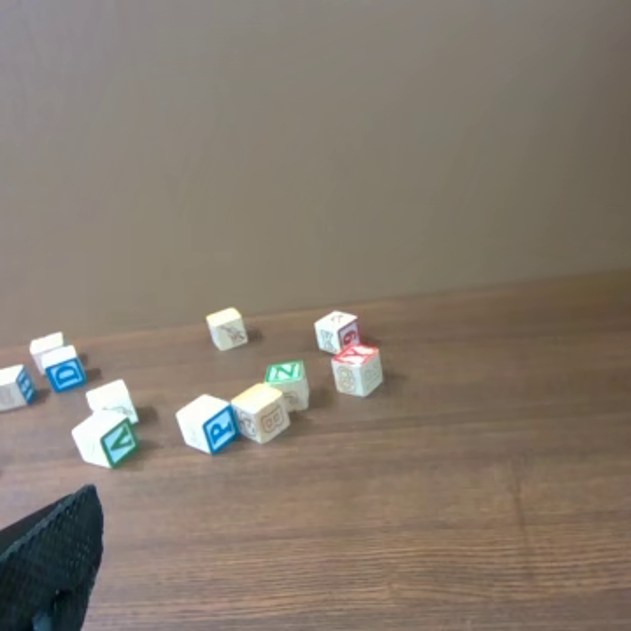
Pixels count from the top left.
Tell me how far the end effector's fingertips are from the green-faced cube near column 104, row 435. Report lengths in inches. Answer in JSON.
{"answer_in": 15.2}
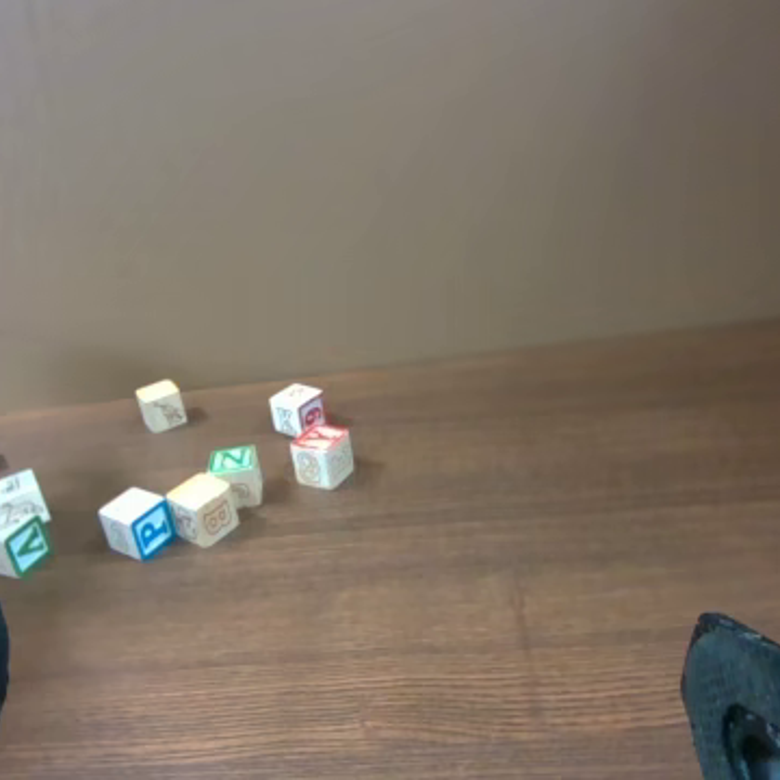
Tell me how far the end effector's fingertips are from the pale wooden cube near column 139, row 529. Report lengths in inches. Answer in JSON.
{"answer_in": 13.9}
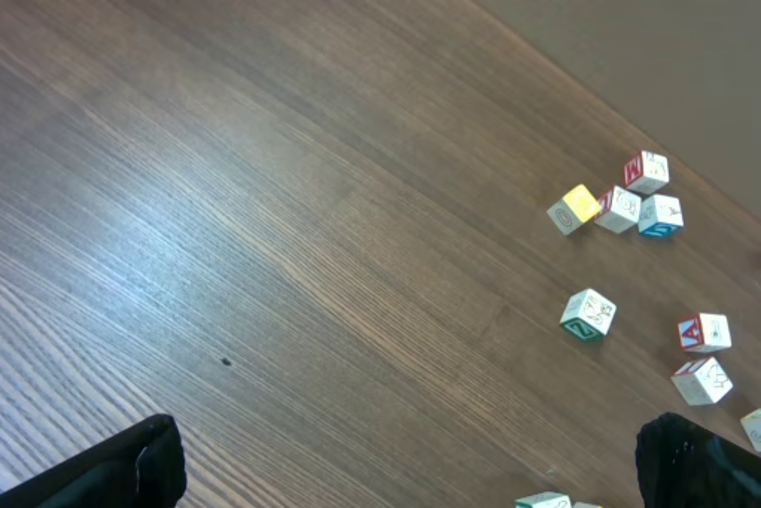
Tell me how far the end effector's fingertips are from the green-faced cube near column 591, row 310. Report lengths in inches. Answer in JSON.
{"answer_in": 13.5}
